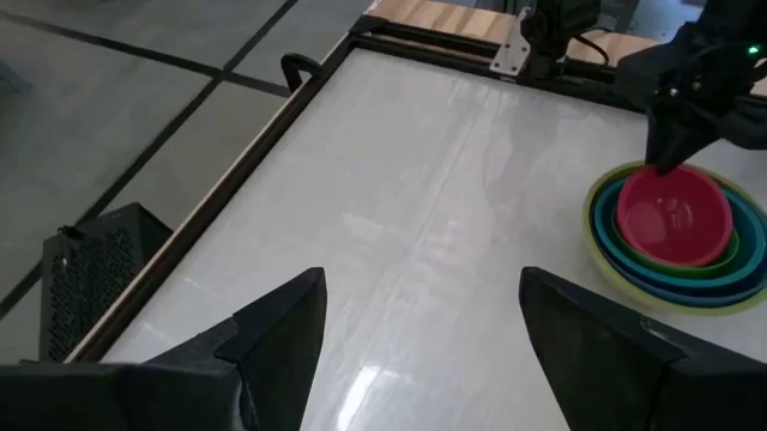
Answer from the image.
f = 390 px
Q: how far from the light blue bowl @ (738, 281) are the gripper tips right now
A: 16.4 in
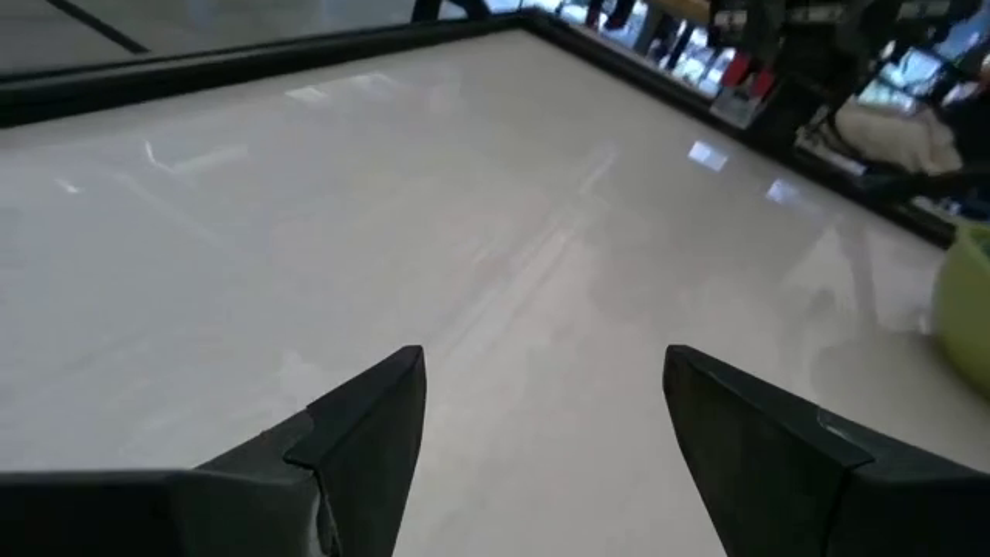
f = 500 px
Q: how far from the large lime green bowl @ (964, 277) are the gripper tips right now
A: 17.3 in
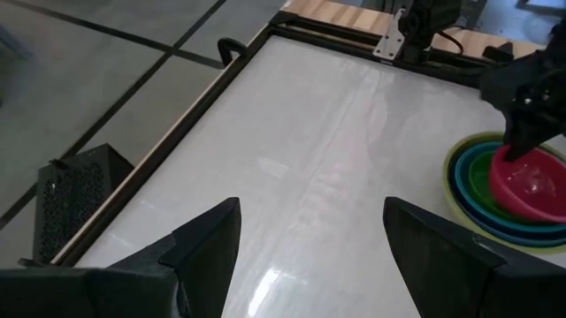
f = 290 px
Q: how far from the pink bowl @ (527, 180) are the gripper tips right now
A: 16.5 in
